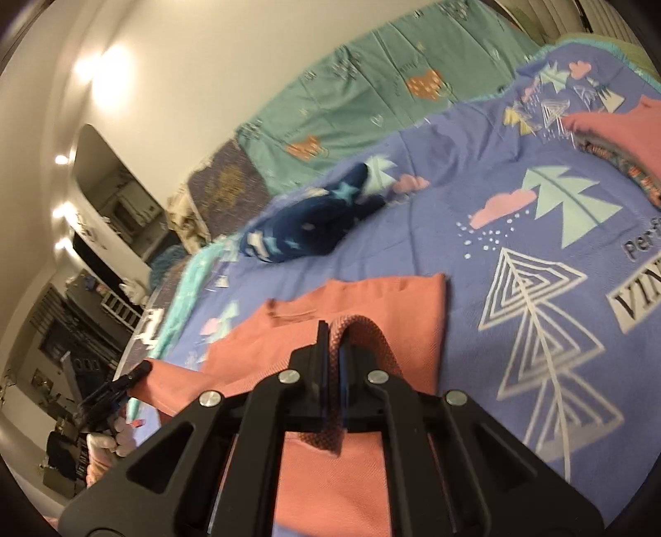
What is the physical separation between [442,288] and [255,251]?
0.468m

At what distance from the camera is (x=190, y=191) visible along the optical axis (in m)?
1.346

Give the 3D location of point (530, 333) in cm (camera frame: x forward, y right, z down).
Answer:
(14.3, 15.0, 5.4)

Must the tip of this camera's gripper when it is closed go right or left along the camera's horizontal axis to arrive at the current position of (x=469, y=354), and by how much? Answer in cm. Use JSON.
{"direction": "right", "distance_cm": 10.8}

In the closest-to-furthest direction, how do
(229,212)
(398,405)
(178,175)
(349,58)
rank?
(398,405) < (349,58) < (229,212) < (178,175)

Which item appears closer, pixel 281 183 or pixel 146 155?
pixel 281 183

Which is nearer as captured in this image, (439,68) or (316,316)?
(316,316)

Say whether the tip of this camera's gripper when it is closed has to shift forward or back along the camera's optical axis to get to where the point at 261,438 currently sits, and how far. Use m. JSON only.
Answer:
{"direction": "back", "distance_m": 0.078}

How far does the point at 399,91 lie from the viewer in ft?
2.624

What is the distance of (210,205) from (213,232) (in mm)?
167

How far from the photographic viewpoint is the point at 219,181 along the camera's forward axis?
4.155 ft

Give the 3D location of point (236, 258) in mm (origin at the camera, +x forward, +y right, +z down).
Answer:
(818, -320, -12)

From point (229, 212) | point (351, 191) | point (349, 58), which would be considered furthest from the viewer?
point (229, 212)

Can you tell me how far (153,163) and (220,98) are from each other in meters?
0.821

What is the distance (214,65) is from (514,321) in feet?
5.192

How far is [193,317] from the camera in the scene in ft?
2.283

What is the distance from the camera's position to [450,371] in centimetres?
17.3

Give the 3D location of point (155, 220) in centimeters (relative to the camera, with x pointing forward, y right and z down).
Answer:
(341.8, -289.1, -68.2)

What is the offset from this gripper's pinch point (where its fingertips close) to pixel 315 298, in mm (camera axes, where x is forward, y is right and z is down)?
(214, -23, 13)

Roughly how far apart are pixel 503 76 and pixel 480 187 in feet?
2.544

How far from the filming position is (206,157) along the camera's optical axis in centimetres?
128.2

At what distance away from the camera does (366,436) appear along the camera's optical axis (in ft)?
0.548

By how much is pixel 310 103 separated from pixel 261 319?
0.956 metres

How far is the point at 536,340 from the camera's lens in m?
0.135

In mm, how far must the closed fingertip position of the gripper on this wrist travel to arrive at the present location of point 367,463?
124

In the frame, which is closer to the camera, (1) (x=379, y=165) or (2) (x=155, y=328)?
(1) (x=379, y=165)

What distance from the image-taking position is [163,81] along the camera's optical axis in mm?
1021
